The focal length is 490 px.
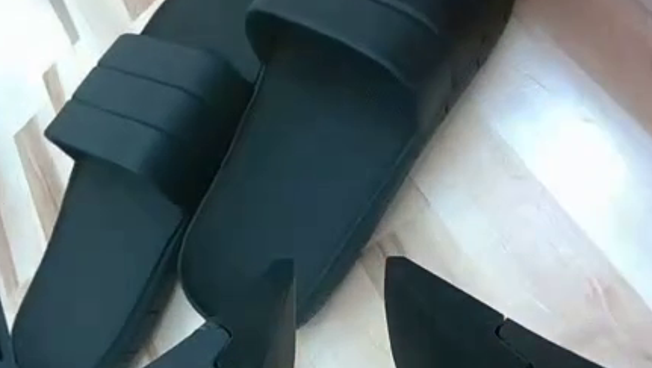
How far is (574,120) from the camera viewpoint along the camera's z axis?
0.219 m

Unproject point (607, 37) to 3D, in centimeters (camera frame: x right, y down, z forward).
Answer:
(12.3, -6.4, 22.2)

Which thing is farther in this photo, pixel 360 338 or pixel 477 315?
pixel 360 338

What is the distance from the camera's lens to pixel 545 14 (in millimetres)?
234

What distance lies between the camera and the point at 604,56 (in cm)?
22.1

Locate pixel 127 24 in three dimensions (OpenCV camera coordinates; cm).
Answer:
(-14.0, -11.2, 33.8)

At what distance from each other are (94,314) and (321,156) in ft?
0.485

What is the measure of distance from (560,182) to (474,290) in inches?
2.32

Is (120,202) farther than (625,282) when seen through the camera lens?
Yes

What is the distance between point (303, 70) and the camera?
0.777ft

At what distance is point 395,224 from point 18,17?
0.361 meters

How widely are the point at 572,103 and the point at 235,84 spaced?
6.13 inches

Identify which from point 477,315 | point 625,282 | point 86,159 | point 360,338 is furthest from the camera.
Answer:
point 86,159

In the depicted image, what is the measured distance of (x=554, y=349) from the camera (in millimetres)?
67

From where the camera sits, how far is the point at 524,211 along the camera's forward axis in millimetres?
218

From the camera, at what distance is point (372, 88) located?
221 mm

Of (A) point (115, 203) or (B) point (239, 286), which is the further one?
(A) point (115, 203)

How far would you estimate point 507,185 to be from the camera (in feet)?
0.731

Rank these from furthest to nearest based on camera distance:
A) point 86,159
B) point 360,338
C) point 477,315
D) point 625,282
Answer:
point 86,159
point 360,338
point 625,282
point 477,315

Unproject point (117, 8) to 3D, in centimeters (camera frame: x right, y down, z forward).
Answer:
(-15.1, -12.7, 34.5)

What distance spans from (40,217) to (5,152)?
0.072m

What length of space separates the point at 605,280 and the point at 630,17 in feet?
0.375

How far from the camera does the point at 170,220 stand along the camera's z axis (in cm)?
25.1
